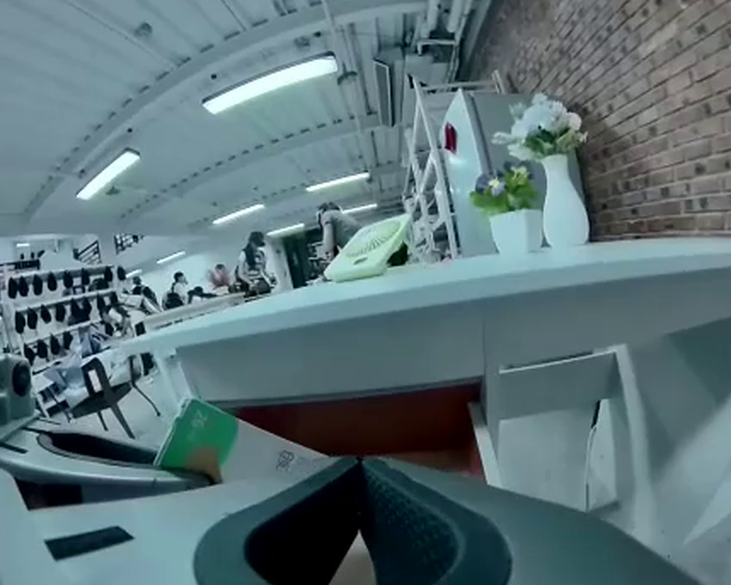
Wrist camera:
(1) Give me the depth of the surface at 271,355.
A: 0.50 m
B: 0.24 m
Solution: B
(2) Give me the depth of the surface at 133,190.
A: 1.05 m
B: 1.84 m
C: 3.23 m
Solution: C
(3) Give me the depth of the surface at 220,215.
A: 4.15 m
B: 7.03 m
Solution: A
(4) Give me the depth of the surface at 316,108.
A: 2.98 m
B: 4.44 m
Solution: A
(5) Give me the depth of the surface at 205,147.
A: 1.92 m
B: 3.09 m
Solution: B
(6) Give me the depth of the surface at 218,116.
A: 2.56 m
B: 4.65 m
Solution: A
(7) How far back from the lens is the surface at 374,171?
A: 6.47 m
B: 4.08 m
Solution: B
